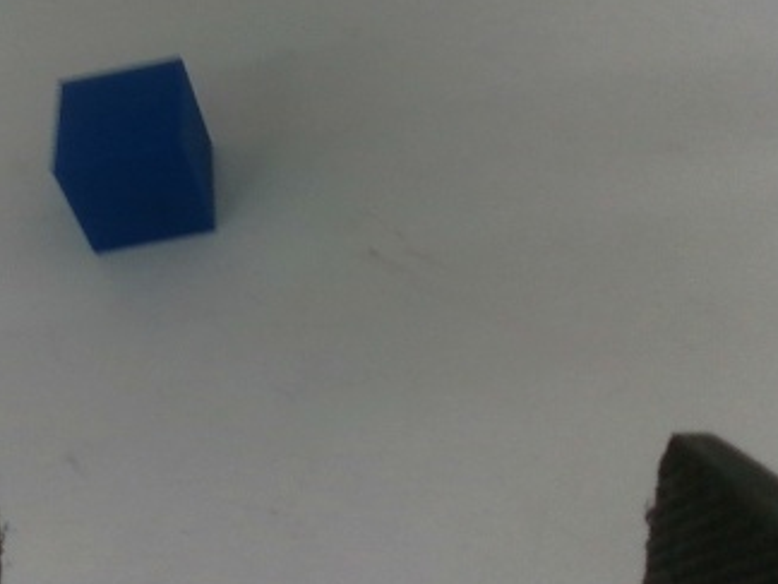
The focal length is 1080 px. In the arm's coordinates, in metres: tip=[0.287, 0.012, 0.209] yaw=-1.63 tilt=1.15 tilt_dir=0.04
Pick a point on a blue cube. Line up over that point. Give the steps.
Blue cube: at (130, 147)
Spot straight below the gripper: below the image
Gap right in the image ≈ -0.086 m
Gap up in the image ≈ 0.234 m
Image right, in the arm's axes = (cos(yaw), sin(yaw)) = (cos(-1.63), sin(-1.63)) = (-0.059, -0.998)
Image up, in the arm's axes = (-sin(yaw), cos(yaw)) = (0.998, -0.059)
Move = gap right × image right + gap up × image up = -0.086 × (-0.059, -0.998) + 0.234 × (0.998, -0.059) = (0.239, 0.072) m
New position = tip + move = (0.287, 0.012) + (0.239, 0.072) = (0.526, 0.084) m
Distance to move = √(0.239² + 0.072²) = 0.250 m
Lined up before moving (within 0.02 m)? 0.250 ≥ 0.02, so no
